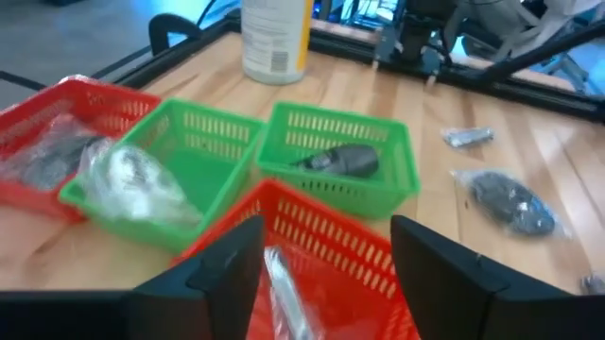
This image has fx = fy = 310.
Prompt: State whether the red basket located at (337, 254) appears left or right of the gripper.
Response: The red basket located at (337, 254)? right.

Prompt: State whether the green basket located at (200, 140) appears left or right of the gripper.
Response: The green basket located at (200, 140)? left.

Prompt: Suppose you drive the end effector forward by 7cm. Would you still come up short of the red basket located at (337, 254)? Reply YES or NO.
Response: YES

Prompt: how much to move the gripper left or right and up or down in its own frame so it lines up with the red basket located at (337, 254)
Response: The gripper should go 1.7cm right and 9.9cm down.

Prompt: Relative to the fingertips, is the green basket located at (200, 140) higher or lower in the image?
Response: The green basket located at (200, 140) is higher in the image.

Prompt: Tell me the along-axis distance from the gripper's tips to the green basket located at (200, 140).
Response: 24.1cm from the fingertips.

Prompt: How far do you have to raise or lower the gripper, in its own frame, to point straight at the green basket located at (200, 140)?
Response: Move the gripper 2.8cm down.

